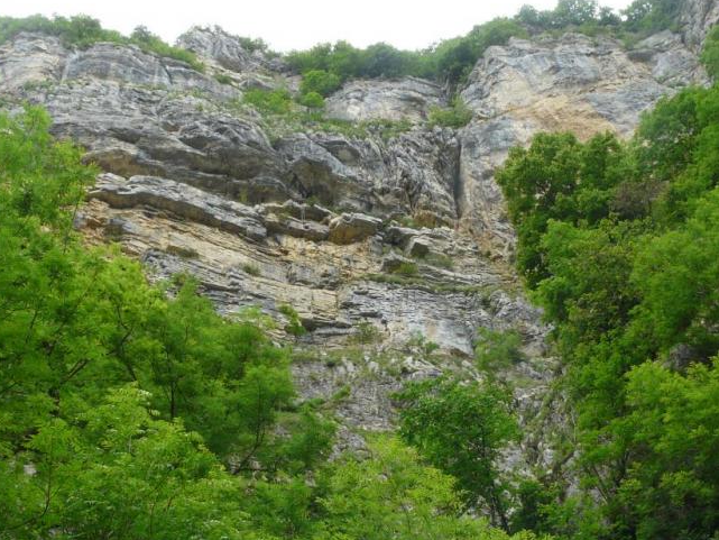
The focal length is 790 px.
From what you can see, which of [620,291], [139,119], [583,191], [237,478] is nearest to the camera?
[237,478]

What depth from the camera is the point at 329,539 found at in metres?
10.8

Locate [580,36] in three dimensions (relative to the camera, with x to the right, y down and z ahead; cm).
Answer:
(1260, -1330, 4386)

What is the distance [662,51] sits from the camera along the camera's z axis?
134ft

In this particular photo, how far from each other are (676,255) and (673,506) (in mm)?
4193

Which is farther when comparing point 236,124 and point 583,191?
point 236,124

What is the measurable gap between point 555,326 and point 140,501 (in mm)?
12843

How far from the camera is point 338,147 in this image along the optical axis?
34805mm

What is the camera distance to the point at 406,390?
18.3 meters

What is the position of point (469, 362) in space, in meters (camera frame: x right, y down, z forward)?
(3.53, 2.94, 25.06)

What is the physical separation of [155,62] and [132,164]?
11502 millimetres

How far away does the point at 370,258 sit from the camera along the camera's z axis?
30445 mm

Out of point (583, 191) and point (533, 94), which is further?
point (533, 94)

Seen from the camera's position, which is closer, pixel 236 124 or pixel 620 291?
pixel 620 291

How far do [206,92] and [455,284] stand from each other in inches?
658

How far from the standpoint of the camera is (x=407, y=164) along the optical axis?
36.1m

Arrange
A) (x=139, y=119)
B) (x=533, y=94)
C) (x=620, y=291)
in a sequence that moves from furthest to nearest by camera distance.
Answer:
(x=533, y=94) > (x=139, y=119) > (x=620, y=291)

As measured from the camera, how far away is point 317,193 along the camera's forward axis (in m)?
32.8

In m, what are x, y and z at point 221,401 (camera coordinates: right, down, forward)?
(-2.27, 2.16, 13.18)

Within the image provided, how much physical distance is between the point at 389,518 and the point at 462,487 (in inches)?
154

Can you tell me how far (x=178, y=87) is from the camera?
125ft

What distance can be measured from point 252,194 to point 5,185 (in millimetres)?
21814

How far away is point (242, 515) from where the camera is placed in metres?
9.57
